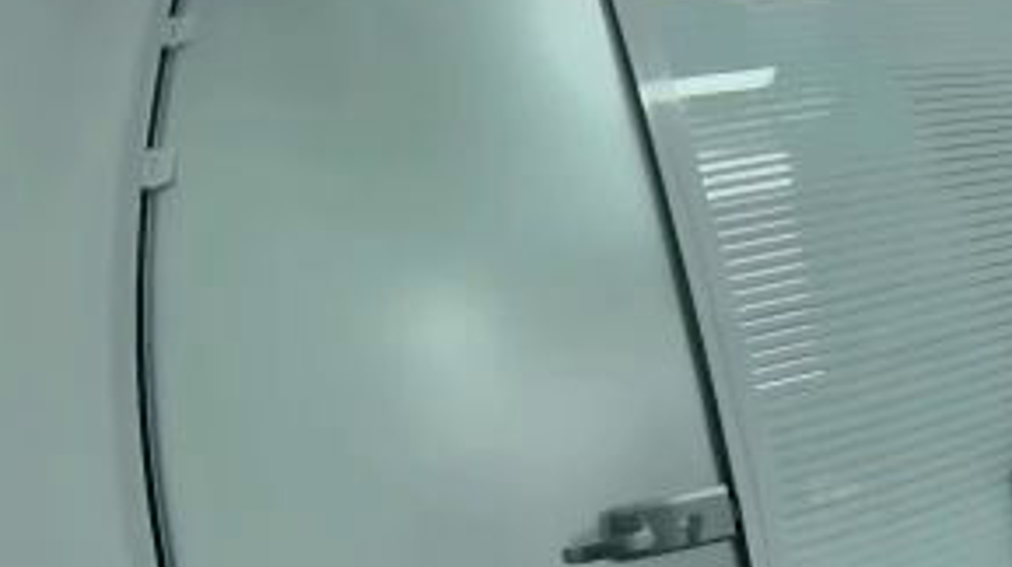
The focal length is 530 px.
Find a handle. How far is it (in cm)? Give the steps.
Position in the image: (663, 526)
Opposite edges: (572, 544), (734, 513)
Apparent size = √((734 - 572)² + (544 - 513)²) = 165 px
Real size ≈ 21.0 cm
Depth = focal length · real size / apparent size = 530 · 21.0 / 165 = 67.5 cm
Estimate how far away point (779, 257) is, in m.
0.70
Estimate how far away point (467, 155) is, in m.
0.75
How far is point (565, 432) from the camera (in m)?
0.68
